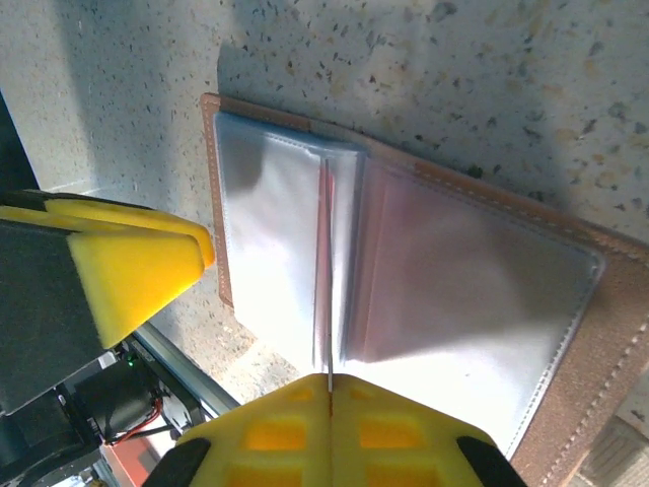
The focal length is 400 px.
Q: How much distance separates the camera from the holder at (598, 335)? Tell me briefly.
A: About 3.4 in from the camera.
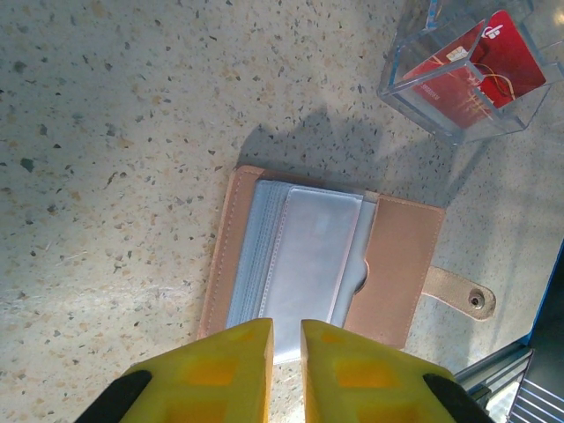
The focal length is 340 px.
Q: How much distance separates the camera from the spot at (552, 127)? Tell me briefly.
A: About 15.4 in from the camera.
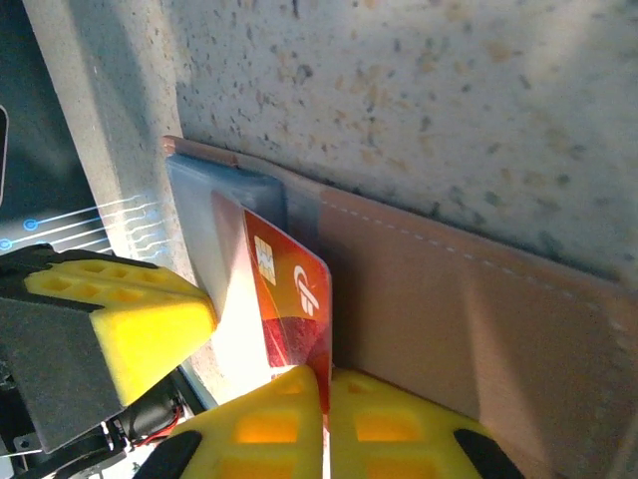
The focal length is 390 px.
Q: How much distance separates the camera from the red credit card at (291, 310)? Tell me briefly.
A: About 3.6 in from the camera.
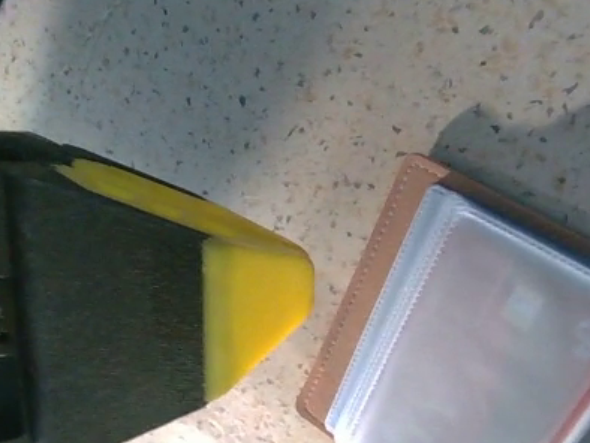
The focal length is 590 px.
Q: How much distance separates the camera from the red-edged card at (506, 358)? Tell me briefly.
A: About 6.0 in from the camera.
